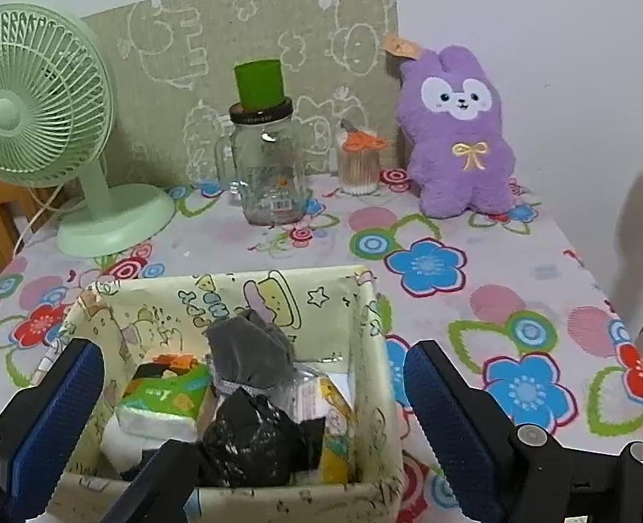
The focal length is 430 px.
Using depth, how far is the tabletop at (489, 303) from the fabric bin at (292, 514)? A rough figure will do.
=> 28 centimetres.
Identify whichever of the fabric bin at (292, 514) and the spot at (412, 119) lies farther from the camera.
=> The spot at (412, 119).
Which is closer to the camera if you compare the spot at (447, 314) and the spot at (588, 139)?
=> The spot at (447, 314).
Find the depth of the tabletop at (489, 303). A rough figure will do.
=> 37 centimetres.
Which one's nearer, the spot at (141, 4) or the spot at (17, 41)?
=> The spot at (17, 41).
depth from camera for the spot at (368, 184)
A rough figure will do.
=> 56 centimetres.
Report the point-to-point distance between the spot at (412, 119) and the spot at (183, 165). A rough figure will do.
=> 34 centimetres.
